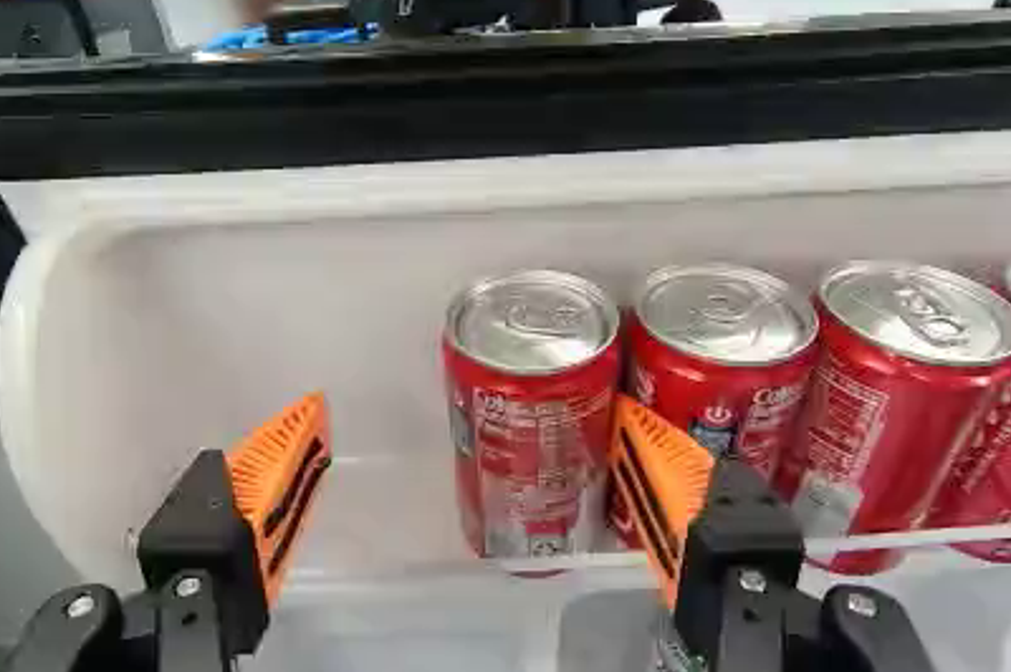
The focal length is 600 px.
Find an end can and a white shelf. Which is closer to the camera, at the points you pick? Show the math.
End can: pixel (534, 423), depth ≈ 17.8 cm
White shelf: pixel (195, 301), depth ≈ 21.2 cm
Compare the depths: 17.8 < 21.2
Closer to the camera: end can
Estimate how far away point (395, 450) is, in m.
0.25
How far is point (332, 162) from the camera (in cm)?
18.5
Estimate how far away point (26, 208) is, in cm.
19.0
